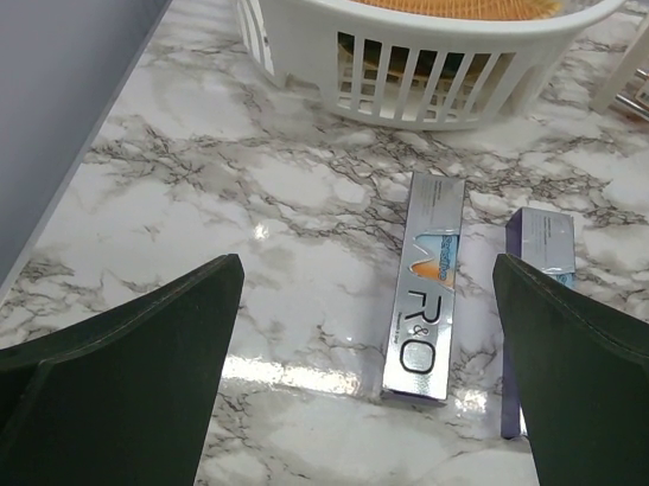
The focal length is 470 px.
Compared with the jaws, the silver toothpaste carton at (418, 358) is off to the right.
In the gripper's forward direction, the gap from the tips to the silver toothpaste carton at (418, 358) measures 0.050 m.
